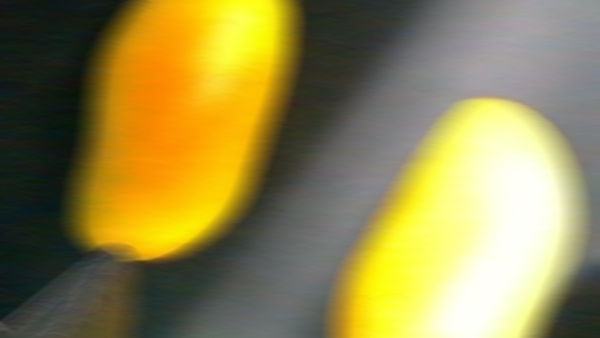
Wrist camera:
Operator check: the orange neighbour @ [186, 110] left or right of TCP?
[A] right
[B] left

B

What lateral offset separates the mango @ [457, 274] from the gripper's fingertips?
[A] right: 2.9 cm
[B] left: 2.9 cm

A

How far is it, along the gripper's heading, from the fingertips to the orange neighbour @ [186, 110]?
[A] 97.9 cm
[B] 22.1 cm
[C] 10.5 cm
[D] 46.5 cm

C

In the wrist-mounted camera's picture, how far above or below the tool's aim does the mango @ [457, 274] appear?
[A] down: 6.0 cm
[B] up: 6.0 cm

A

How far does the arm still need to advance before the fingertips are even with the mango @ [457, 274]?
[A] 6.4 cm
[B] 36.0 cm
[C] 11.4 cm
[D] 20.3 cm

A

